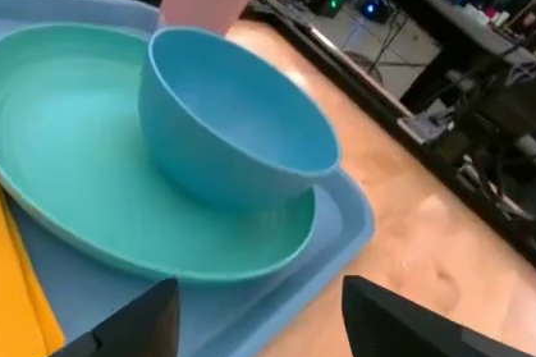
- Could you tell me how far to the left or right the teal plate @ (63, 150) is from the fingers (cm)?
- Close to 11.3 centimeters to the left.
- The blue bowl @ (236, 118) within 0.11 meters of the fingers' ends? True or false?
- false
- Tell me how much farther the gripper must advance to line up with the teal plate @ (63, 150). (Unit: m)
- The teal plate @ (63, 150): 0.171 meters.
